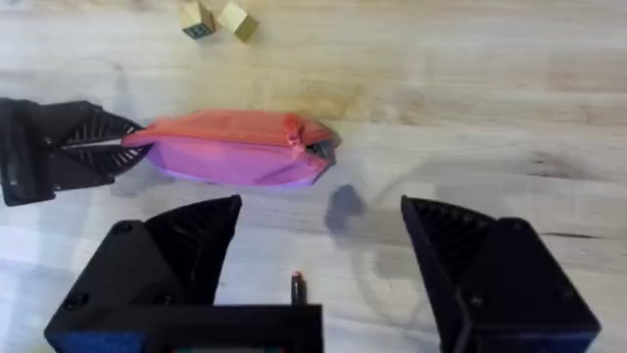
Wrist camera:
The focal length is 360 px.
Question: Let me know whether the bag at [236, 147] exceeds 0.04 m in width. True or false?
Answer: True

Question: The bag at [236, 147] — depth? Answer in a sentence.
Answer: The bag at [236, 147] has a depth from the camera of 0.358 m.

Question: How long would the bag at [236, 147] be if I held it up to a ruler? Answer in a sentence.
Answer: Judging from the image, the bag at [236, 147] is about 0.215 m long.

